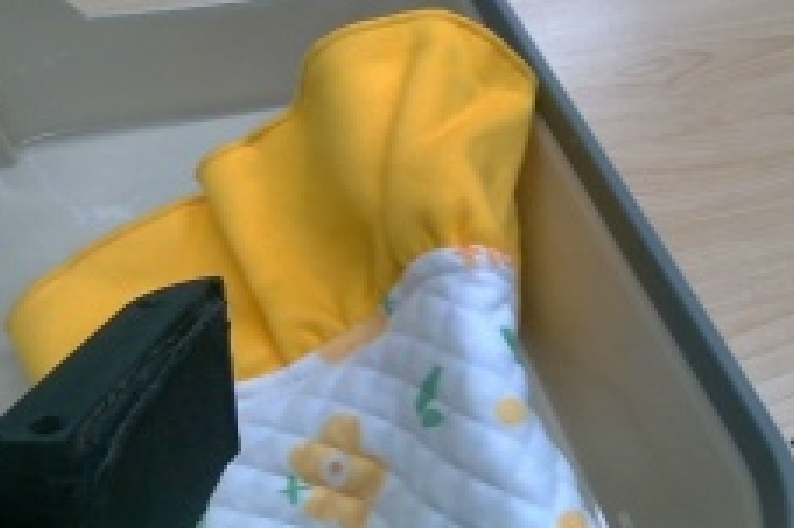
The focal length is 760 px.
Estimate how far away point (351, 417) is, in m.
0.200
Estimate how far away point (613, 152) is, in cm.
34.7
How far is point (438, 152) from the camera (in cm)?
19.4
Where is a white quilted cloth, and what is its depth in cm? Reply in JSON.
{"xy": [397, 515], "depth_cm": 18.4}
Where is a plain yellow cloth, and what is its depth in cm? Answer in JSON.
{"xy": [372, 180], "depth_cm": 20.2}
